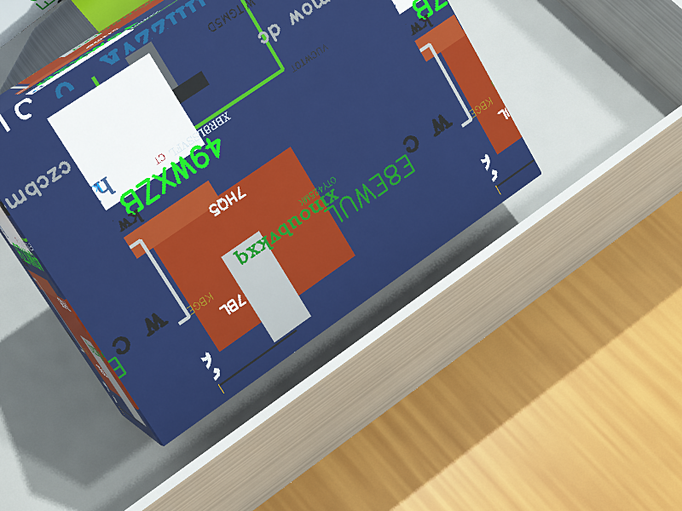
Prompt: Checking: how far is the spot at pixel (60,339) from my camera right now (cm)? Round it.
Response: 77 cm

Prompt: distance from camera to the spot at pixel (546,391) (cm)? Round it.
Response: 74 cm

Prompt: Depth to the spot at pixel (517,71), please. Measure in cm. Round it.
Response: 83 cm

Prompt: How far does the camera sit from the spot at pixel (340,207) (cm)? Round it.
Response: 70 cm

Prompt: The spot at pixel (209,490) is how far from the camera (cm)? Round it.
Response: 67 cm

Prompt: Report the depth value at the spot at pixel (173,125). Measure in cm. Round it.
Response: 67 cm

